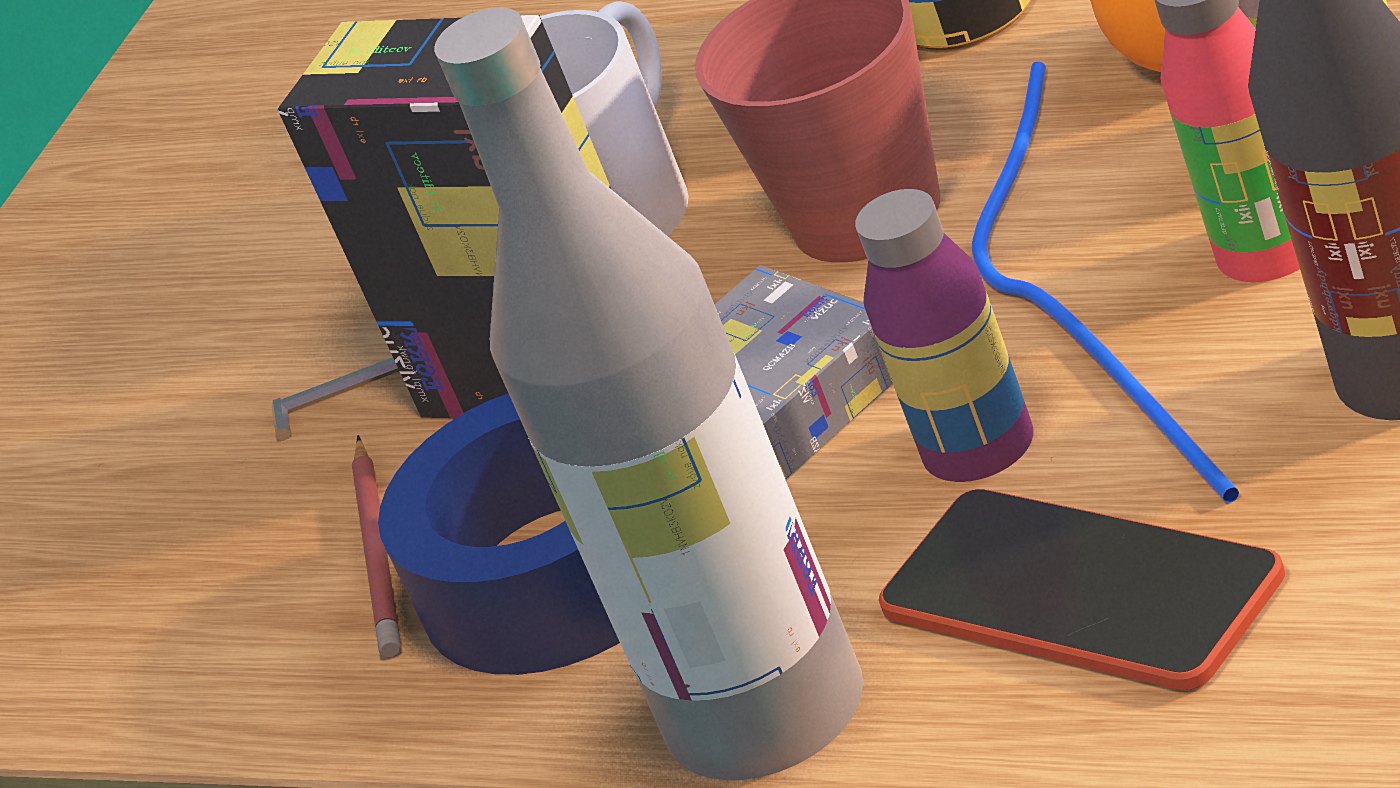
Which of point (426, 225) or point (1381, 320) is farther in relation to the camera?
point (426, 225)

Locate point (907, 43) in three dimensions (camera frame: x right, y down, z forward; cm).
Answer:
(8.3, -14.1, 160.4)

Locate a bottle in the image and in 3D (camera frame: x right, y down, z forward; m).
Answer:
[1223,137], at (0.198, -0.097, 1.510)

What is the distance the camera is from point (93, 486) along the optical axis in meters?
1.70

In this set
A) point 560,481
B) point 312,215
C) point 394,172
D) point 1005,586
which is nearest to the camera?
point 560,481

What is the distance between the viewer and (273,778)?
150.9cm

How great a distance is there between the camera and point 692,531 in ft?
4.45

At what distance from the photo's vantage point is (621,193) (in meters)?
1.69

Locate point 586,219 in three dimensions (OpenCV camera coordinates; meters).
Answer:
(-0.037, -0.057, 1.306)

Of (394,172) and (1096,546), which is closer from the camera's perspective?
(1096,546)

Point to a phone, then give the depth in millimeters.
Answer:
(1083, 588), 1432 millimeters

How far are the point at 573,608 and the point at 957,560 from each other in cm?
14.5

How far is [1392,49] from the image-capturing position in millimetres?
1381

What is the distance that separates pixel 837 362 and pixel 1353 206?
23.7cm

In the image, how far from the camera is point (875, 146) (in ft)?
5.28

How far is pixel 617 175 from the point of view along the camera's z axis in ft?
5.51

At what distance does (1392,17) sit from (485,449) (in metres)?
0.40

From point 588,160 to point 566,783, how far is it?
274mm

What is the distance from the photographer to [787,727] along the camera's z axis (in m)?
1.41
